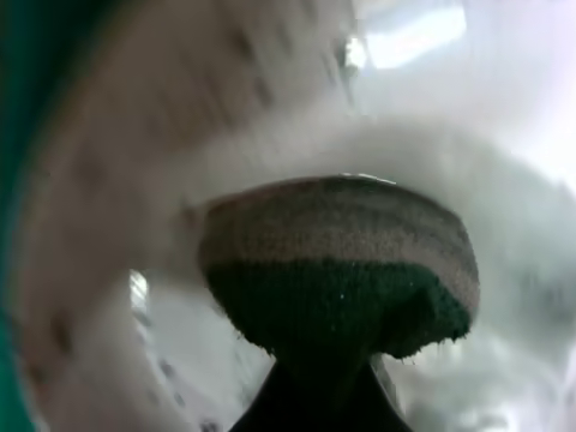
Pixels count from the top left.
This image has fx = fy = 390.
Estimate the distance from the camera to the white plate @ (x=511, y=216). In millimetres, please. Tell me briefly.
84 mm.
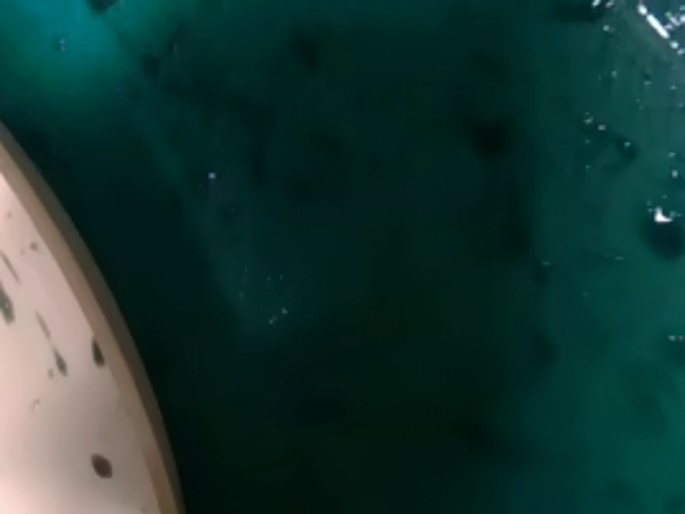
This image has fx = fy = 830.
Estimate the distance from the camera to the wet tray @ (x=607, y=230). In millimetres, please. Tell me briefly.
84 mm.
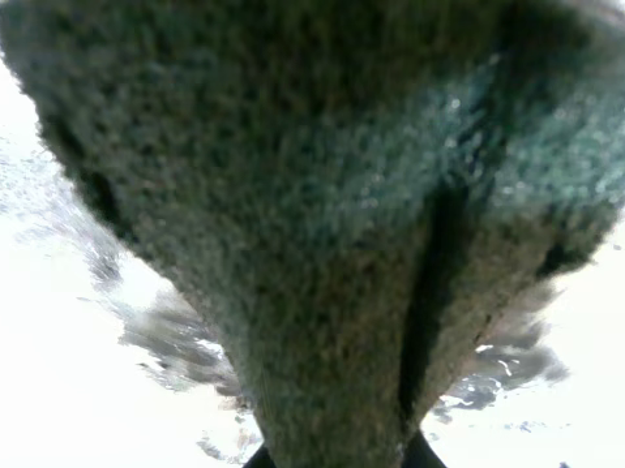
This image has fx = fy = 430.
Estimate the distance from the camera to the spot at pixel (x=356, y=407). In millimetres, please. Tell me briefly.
62 mm.
